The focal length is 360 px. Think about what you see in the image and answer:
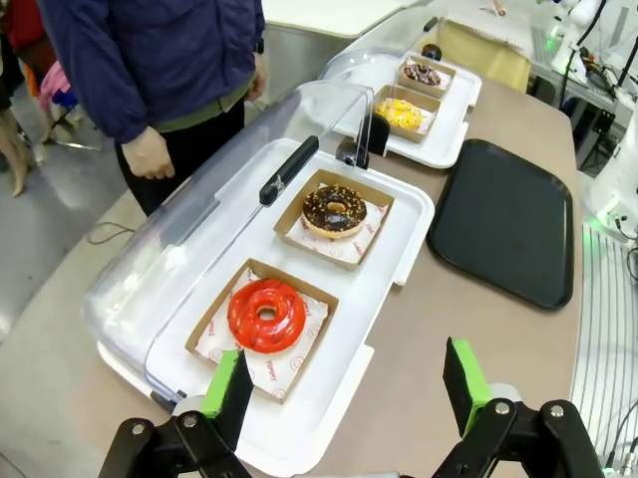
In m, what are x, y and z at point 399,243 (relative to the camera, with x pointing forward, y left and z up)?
(0.525, -0.108, 0.021)

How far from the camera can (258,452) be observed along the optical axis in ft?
1.11

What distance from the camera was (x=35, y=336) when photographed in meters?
1.20

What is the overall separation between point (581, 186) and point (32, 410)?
2078mm

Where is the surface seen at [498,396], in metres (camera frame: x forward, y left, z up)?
(0.099, -0.054, -0.044)

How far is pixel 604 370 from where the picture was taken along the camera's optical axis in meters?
0.57

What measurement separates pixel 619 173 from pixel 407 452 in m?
0.81

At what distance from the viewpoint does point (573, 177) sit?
67.7 cm

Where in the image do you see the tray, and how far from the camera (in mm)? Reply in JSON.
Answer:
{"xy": [503, 219], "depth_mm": 578}

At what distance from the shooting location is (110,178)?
68.86 inches

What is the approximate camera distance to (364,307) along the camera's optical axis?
1.526 feet

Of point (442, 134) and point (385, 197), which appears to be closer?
point (385, 197)

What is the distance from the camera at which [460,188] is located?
2.001ft

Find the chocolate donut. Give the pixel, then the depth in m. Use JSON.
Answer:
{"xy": [334, 211], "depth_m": 0.522}

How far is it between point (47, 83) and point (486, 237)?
2.36 metres

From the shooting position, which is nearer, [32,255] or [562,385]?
[562,385]

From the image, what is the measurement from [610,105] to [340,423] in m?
1.76

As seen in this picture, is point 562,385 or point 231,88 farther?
point 231,88

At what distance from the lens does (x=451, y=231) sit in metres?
0.55
